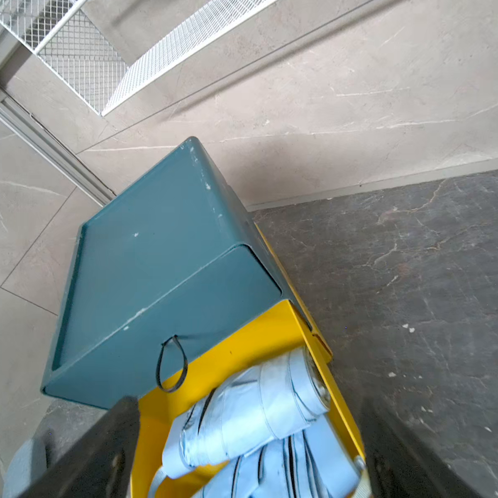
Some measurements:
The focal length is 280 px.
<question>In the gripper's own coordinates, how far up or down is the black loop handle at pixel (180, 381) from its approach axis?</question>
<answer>0.071 meters down.</answer>
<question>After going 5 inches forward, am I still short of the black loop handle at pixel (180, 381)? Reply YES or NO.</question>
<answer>NO</answer>
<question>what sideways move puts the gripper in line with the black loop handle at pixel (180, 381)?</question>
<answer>0.050 meters left.</answer>
